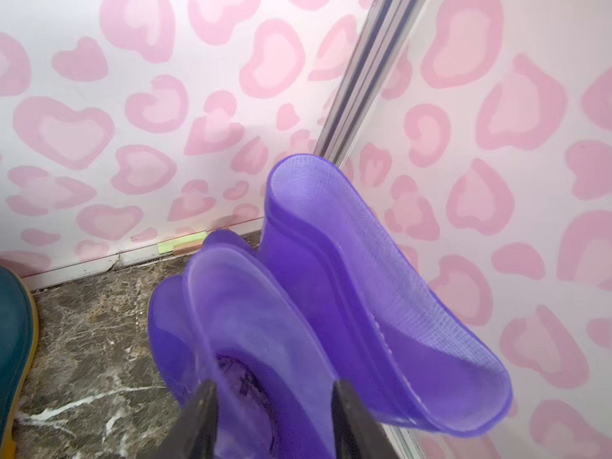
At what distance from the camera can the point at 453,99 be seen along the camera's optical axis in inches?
11.01

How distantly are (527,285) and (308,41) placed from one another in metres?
0.29

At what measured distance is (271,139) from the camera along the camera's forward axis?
364 mm

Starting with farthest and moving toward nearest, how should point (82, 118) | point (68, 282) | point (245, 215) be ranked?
point (245, 215) → point (68, 282) → point (82, 118)

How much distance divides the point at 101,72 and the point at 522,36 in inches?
12.74

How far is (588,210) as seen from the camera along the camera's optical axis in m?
0.22

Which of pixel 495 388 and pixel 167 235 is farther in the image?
pixel 167 235

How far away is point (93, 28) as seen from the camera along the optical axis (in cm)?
19.0

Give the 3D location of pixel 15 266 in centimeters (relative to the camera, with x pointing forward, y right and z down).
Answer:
(31.5, -36.8, 4.4)

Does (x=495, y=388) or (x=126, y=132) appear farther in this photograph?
(x=126, y=132)

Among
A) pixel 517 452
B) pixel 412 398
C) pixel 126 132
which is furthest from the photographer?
pixel 517 452

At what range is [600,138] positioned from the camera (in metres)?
0.21

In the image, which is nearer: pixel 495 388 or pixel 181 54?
pixel 495 388

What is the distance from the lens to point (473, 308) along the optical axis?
31.2 cm

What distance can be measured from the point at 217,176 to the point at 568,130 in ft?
1.10

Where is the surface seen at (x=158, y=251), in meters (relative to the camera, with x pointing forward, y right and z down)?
(0.403, -0.224, 0.031)

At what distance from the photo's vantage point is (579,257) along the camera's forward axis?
23.4cm

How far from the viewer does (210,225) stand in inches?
17.55

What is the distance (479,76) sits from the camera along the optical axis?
0.26 m

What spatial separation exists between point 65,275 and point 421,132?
47.2 cm

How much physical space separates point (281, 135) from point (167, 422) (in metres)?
0.35

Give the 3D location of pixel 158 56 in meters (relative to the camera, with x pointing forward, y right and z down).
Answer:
(0.226, -0.125, -0.135)

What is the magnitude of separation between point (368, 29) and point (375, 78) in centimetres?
4.6
